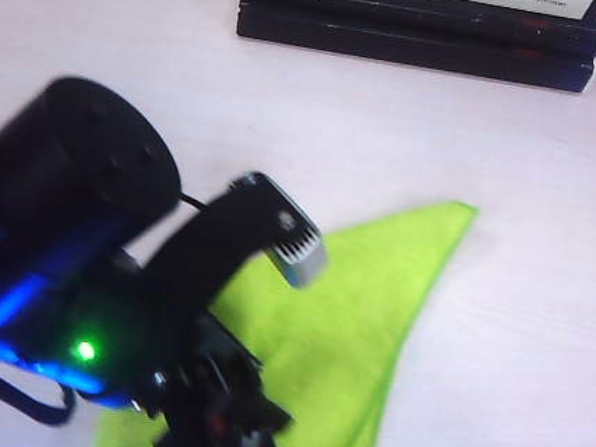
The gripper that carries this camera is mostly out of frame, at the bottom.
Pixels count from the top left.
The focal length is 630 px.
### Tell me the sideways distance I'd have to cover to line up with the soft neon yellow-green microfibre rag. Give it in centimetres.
1.5 centimeters right

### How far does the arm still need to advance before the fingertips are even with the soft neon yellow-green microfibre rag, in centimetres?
About 23.1 centimeters

